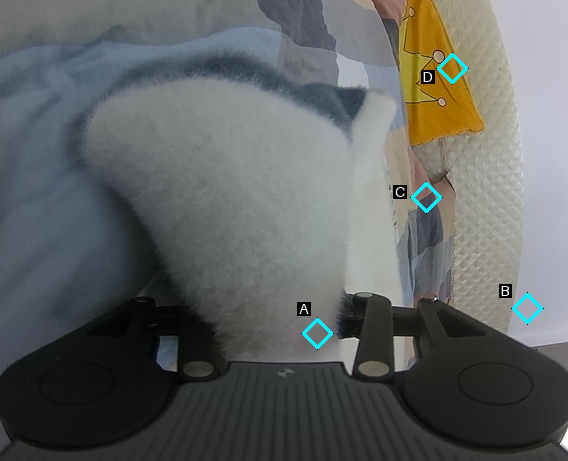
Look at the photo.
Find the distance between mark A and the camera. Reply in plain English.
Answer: Depth: 9.9 cm.
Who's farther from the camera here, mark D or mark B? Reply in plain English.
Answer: I'd go with mark B.
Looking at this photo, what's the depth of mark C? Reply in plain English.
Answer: That's 85.8 cm.
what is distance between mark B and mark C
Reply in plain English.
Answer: About 105.7 cm apart.
